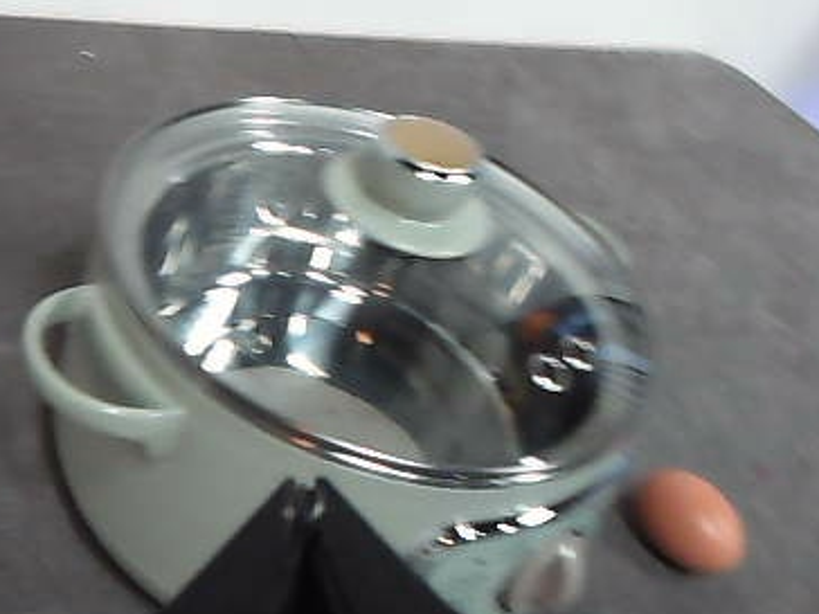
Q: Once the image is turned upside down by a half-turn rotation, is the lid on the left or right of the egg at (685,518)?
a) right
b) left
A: a)
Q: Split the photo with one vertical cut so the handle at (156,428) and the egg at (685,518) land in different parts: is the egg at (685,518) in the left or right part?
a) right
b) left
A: a)
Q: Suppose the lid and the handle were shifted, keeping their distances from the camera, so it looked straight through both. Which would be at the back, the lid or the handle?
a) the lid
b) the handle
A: a)
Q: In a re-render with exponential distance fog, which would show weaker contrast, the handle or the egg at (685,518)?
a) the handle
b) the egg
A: b)
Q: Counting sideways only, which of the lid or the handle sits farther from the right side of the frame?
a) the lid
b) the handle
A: b)
